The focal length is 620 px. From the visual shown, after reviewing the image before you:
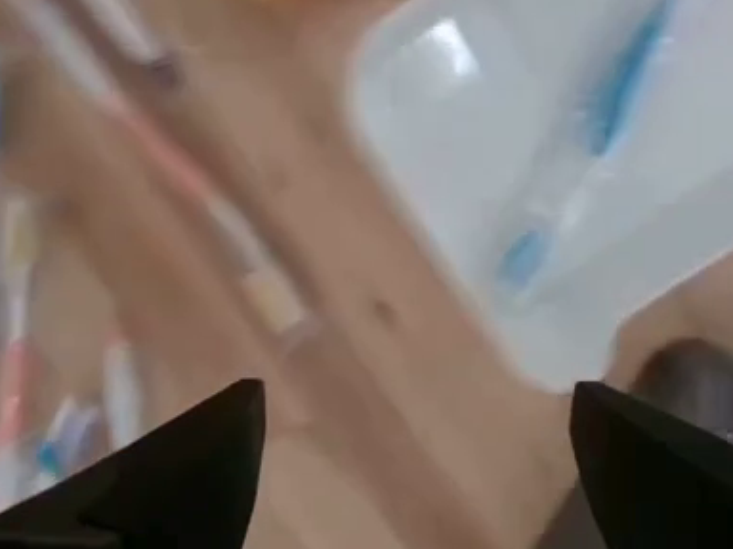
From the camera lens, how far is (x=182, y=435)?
0.080 meters

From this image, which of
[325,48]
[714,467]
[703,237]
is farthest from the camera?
[703,237]

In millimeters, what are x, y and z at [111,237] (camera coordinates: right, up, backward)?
(-112, 16, -273)

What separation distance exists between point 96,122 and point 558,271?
212mm

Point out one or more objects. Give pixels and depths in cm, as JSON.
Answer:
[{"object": "white bin", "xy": [648, 126], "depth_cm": 26.6}]

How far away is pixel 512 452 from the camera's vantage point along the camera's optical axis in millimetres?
310

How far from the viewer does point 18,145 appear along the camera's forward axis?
26.1 centimetres

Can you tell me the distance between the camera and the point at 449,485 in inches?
12.29

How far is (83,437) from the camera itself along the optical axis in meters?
0.291

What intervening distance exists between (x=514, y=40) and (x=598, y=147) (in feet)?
0.188

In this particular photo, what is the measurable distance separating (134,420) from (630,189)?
0.821 feet

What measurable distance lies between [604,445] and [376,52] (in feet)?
0.678

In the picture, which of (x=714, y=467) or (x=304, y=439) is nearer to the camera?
(x=714, y=467)

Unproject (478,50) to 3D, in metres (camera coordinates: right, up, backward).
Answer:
(0.046, 0.092, -0.259)

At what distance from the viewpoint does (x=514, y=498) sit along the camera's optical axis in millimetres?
316

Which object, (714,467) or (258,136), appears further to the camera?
(258,136)

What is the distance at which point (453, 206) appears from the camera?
0.276 meters

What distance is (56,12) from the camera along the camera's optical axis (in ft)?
0.807
